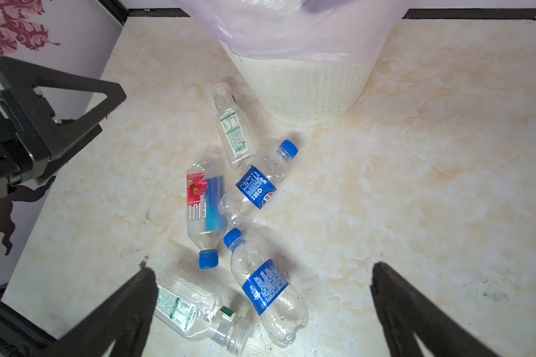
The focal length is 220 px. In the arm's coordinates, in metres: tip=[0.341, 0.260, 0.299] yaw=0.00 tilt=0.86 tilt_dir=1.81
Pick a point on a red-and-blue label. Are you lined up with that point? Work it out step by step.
Red-and-blue label: at (253, 185)
Where the gripper would land if it went straight down: (308, 248)
Offset right in the image ≈ -0.073 m
Offset up in the image ≈ 0.087 m
Image right, in the arm's axes = (cos(yaw), sin(yaw)) = (cos(0.00), sin(0.00)) = (1.000, 0.000)
Image up, in the arm's axes = (-sin(yaw), cos(yaw)) = (0.000, 1.000)
Move = offset right * image right + offset up * image up = -0.073 * (1.000, 0.000) + 0.087 * (0.000, 1.000) = (-0.073, 0.087) m
New position = tip + move = (0.341, 0.260) + (-0.073, 0.087) = (0.268, 0.347) m
Length of the move = sqrt((-0.073)^2 + 0.087^2) = 0.114 m
Lined up (within 0.02 m)? 0.114 >= 0.02, so no
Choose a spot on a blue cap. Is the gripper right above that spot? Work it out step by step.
Blue cap: at (207, 260)
Where the gripper would land if it went straight down: (308, 248)
Offset right in the image ≈ -0.154 m
Offset up in the image ≈ -0.016 m
Image right, in the arm's axes = (cos(yaw), sin(yaw)) = (cos(0.00), sin(0.00)) = (1.000, 0.000)
Image up, in the arm's axes = (-sin(yaw), cos(yaw)) = (0.000, 1.000)
Move = offset right * image right + offset up * image up = -0.154 * (1.000, 0.000) + (-0.016) * (0.000, 1.000) = (-0.154, -0.016) m
New position = tip + move = (0.341, 0.260) + (-0.154, -0.016) = (0.187, 0.244) m
Length of the move = sqrt((-0.154)^2 + (-0.016)^2) = 0.155 m
Lined up (within 0.02 m)? 0.155 >= 0.02, so no
